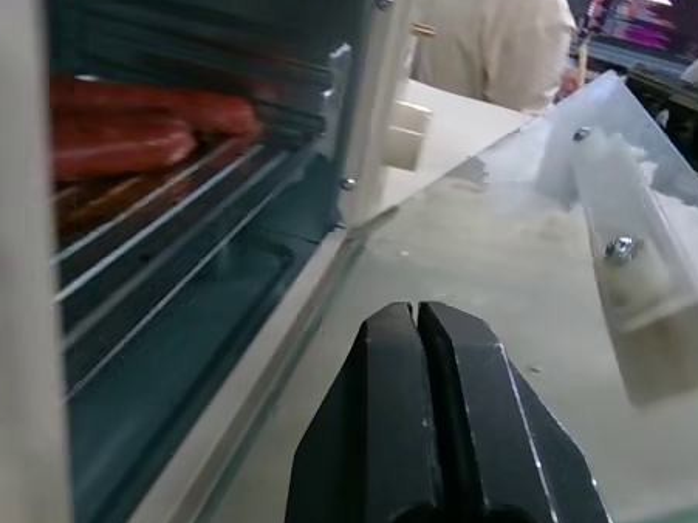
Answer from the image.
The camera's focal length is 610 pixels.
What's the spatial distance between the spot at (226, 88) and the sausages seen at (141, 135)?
8.0 centimeters
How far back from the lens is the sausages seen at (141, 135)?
25.8 centimeters
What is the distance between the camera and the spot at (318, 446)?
6.8 centimeters
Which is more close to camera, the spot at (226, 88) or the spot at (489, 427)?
the spot at (489, 427)
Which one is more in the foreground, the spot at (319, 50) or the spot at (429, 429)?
the spot at (429, 429)
